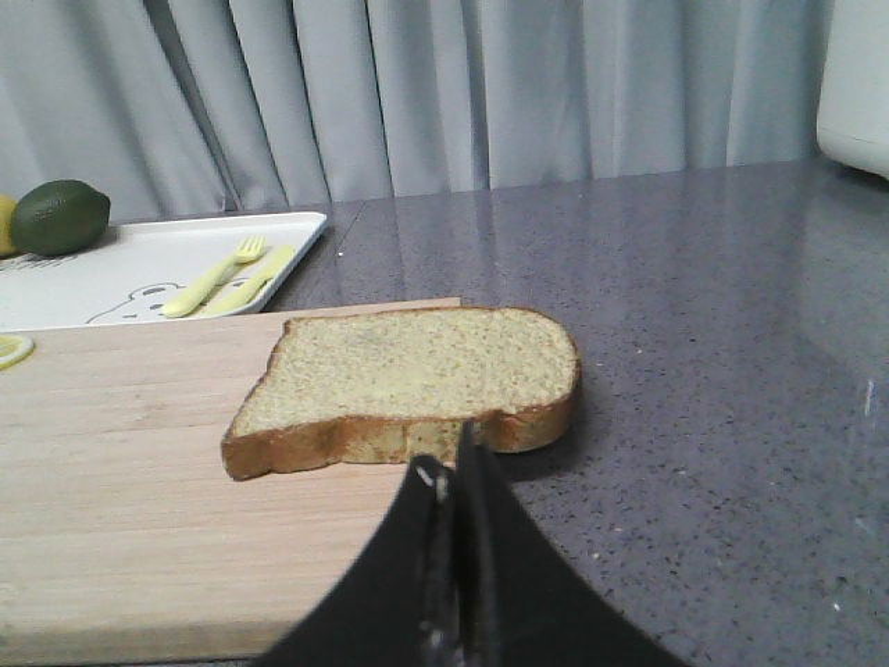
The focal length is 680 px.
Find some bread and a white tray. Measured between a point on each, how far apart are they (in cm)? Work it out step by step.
Bread: at (417, 384), depth ≈ 28.5 cm
White tray: at (96, 271), depth ≈ 59.2 cm
Difference in the image plane ≈ 29.3 cm
Depth difference = 59.2 - 28.5 = 30.7 cm
Distance = √(difference in the image plane² + depth difference²) = √(29.3² + 30.7²) = 42.4 cm
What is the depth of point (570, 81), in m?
0.72
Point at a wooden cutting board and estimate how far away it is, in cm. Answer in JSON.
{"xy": [125, 474], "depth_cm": 27.4}
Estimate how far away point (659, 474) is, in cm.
26.8
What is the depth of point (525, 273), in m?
0.50
